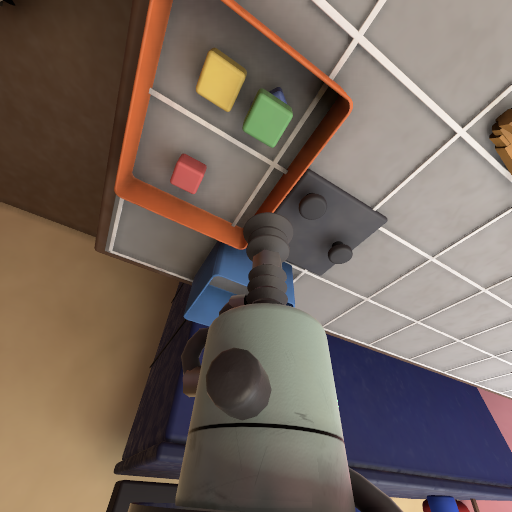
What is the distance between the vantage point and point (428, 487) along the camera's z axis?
715mm

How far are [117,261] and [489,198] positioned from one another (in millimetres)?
1512

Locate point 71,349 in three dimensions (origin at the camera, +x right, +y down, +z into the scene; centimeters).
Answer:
(-77.1, 39.1, 104.1)

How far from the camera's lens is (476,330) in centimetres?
57.6

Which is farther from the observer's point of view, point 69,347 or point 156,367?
point 69,347

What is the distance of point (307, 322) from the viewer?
7.1 cm

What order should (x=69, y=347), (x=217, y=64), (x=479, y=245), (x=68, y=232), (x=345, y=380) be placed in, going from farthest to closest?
1. (x=68, y=232)
2. (x=69, y=347)
3. (x=345, y=380)
4. (x=479, y=245)
5. (x=217, y=64)

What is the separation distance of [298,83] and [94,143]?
109.2 cm

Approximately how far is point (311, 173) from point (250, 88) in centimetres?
11.7

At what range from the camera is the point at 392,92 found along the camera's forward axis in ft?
0.83

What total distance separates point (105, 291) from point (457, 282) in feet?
4.55

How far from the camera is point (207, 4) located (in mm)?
215

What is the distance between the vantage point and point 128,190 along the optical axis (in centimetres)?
31.6

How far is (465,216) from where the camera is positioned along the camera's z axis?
357mm

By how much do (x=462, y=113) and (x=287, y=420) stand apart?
0.35m

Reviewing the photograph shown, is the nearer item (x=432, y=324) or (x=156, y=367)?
(x=432, y=324)

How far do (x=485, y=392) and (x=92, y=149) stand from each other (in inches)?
106.84

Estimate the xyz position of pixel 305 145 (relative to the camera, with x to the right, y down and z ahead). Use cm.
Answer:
(5.8, -13.0, 29.3)

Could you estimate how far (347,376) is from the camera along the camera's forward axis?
2.707ft

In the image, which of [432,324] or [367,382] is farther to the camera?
[367,382]

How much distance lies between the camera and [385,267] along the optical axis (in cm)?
43.8

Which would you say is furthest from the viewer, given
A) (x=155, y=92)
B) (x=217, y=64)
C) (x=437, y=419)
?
(x=437, y=419)

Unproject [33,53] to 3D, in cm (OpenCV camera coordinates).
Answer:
(-73.7, -67.1, 82.5)
